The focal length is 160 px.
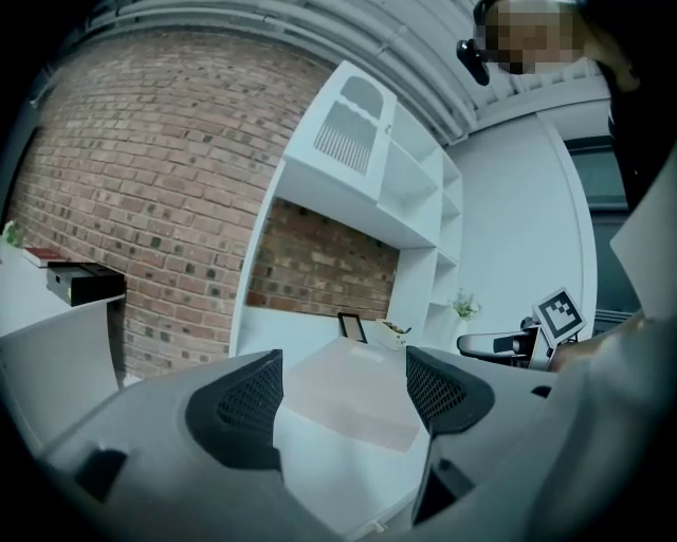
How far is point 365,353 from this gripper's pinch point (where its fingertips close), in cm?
36.9

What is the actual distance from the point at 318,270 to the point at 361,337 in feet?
1.157

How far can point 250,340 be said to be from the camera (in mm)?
439

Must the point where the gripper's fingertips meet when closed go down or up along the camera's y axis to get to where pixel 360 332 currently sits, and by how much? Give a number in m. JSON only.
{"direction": "down", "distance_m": 0.220}

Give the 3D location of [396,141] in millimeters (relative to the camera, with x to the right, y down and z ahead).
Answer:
(304, -747, 742)

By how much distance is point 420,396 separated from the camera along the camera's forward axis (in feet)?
0.212

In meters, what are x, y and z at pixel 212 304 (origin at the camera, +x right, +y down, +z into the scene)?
(-0.505, 0.126, 0.511)

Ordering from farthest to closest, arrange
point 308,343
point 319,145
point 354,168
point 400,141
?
point 400,141 → point 308,343 → point 354,168 → point 319,145

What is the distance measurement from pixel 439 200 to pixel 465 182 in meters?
0.711

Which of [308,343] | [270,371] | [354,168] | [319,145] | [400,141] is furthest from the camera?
[400,141]

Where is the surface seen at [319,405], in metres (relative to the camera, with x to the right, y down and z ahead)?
(-0.036, 0.211, 0.207)

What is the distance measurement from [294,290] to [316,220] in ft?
1.079

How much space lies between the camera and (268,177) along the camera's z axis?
583 mm

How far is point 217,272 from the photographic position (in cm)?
51.8

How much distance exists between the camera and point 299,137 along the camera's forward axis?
334 millimetres

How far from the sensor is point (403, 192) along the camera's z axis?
0.818 metres

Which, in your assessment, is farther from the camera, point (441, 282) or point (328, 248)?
point (441, 282)

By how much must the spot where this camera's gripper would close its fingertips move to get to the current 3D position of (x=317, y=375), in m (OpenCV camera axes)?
(-0.056, 0.148, 0.167)

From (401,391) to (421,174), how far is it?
2.744 feet

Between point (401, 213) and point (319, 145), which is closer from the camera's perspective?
point (319, 145)

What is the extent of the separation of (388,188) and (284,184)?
2.006 ft

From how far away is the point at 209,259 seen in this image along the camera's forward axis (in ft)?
1.649

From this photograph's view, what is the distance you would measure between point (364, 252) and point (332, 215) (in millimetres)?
290

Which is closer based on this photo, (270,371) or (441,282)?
(270,371)

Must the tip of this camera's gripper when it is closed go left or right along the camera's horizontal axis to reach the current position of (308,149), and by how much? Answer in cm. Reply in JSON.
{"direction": "left", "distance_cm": 9.7}

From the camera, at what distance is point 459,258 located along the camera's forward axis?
84.6 cm

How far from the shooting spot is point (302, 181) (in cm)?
42.9
